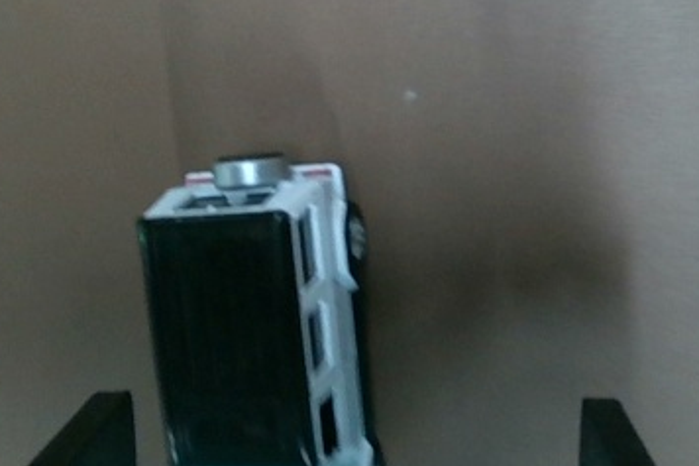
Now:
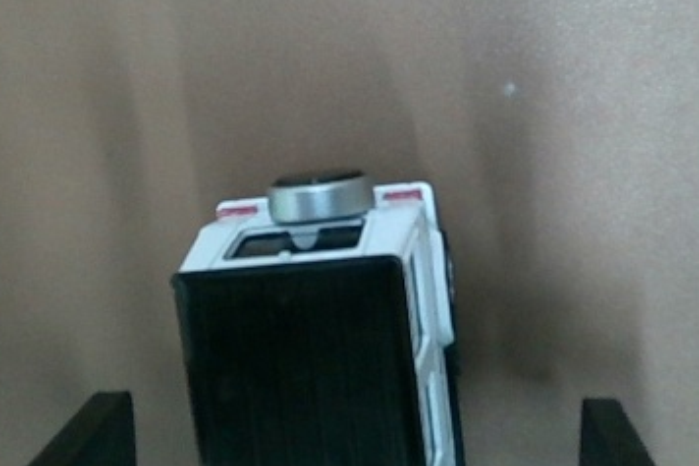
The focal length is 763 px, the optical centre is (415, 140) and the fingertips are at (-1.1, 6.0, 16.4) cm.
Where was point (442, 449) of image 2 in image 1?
[332, 357]
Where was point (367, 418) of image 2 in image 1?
[263, 328]
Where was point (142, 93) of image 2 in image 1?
[138, 92]
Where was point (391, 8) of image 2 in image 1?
[323, 33]
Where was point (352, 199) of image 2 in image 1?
[270, 173]
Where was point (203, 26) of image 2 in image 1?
[184, 44]
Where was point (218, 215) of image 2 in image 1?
[186, 182]
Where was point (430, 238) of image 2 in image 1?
[333, 205]
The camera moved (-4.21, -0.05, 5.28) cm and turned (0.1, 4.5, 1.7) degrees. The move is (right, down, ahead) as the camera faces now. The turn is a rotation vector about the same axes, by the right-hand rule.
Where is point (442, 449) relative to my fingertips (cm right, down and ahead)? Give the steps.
Same point in image 1: (332, 357)
Lens distortion: small
Without the rotation = (332, 357) rotated by (-0.1, -4.5, -1.7) degrees = (277, 364)
Disparity in x = 277 − 442 = -165 px
Pixels from centre = 277 − 415 = -138 px
Depth = (focal length × move right − pixels from centre × move ahead) / disparity = (763 × (-4.21) − (-138) × 5.28) / (-165) = (-3212.23 − (-728.64)) / (-165) = -2483.59 / (-165) = 15.1 cm
Right of the camera = (x − centre x) × depth / focal length = (442 − 415) × 15.1 / 763 = 0.5 cm
Down from the camera = (y − centre y) × depth / focal length = (449 − 140) × 15.1 / 763 = 6.1 cm
From the fingertips = (right, down, depth) − fingertips = (0.5, 6.1, 15.1) − (-1.1, 6.0, 16.4) = (1.6, 0.1, -1.3) cm
Is that point where the fingertips would close? yes
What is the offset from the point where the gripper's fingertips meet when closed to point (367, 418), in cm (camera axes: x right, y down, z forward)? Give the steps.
Same point in image 1: (263, 328)
Lens distortion: small
Without the rotation = (263, 328) rotated by (-0.1, -4.5, -1.7) degrees = (205, 338)
Disparity in x = 205 − 367 = -162 px
Pixels from centre = 205 − 415 = -210 px
Depth = (focal length × move right − pixels from centre × move ahead) / disparity = (763 × (-4.21) − (-210) × 5.28) / (-162) = (-3212.23 − (-1108.8)) / (-162) = -2103.43 / (-162) = 13.0 cm
Right of the camera = (x − centre x) × depth / focal length = (367 − 415) × 13.0 / 763 = -0.8 cm
Down from the camera = (y − centre y) × depth / focal length = (418 − 140) × 13.0 / 763 = 4.7 cm
From the fingertips = (right, down, depth) − fingertips = (-0.8, 4.7, 13.0) − (-1.1, 6.0, 16.4) = (0.3, -1.3, -3.4) cm
Is that point where the fingertips would close? maybe
